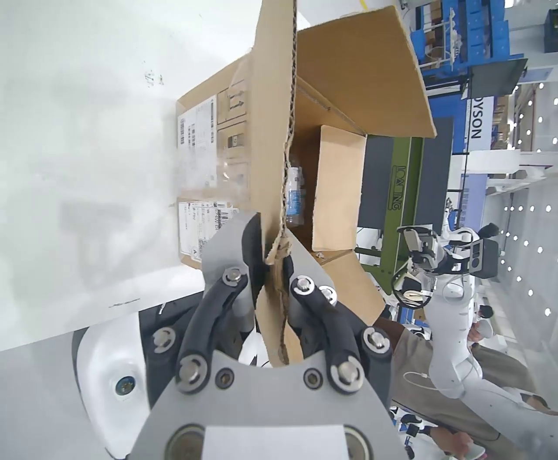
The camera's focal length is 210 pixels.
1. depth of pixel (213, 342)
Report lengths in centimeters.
~6.7 centimeters
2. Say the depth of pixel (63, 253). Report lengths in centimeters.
~21.9 centimeters
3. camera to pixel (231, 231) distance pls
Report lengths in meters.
~0.106 meters
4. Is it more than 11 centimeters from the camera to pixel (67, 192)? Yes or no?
yes
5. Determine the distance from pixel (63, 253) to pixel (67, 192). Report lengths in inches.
~2.7 inches
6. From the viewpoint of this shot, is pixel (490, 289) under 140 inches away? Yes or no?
no
